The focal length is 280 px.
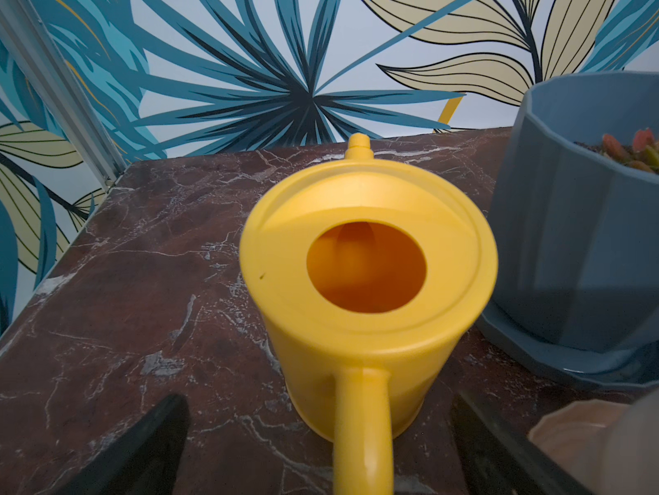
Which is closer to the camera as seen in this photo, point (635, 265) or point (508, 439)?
point (508, 439)

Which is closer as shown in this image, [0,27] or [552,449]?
[552,449]

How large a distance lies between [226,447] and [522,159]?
0.736 feet

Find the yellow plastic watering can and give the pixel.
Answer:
[365, 300]

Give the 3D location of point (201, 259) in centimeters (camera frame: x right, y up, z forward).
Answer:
(-12.4, -1.0, 26.1)

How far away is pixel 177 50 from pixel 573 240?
1.405ft

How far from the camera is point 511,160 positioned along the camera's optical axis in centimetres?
16.2

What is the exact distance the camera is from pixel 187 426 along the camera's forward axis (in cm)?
9.6

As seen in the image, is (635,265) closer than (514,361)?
Yes

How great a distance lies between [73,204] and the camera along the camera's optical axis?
363 millimetres

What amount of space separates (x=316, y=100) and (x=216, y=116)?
14.4 cm

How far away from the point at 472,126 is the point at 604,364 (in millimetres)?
365

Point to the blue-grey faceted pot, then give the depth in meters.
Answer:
(609,239), 0.124 meters

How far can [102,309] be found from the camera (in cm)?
22.8

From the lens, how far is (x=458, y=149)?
0.37 meters

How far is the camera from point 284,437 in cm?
16.5

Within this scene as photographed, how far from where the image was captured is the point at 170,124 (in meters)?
0.39

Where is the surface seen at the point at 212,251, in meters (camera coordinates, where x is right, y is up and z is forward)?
(-0.115, -0.003, 0.267)

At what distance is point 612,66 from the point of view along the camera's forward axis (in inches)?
15.99
